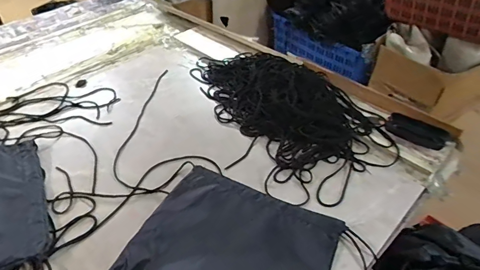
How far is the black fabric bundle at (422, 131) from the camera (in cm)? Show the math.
Opposite edges: (388, 117), (450, 140)
Physical size ~ 13.4 cm
Apparent size = sqrt((450 - 388)**2 + (140 - 117)**2) = 66 px
Focal length ~ 360 px
Distance from the camera = focal length * physical size / apparent size = 360 * 13.4 / 66 = 73.1 cm
